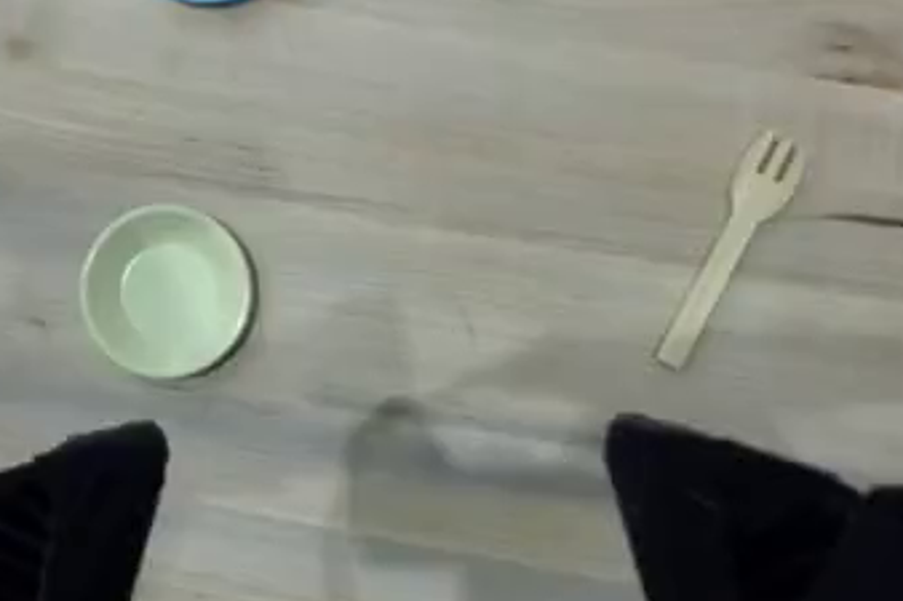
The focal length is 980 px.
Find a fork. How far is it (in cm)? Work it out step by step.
Pixel: (773, 164)
Opposite edges: (673, 366), (787, 139)
Size in pixels = √((787 − 673)² + (366 − 139)²) = 254 px
True size ≈ 11.2 cm
Distance from the camera = focal length × true size / size in pixels = 980 × 11.2 / 254 = 43.2 cm
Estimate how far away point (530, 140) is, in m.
0.44
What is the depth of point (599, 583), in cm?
44.0
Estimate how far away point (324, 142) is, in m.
0.45
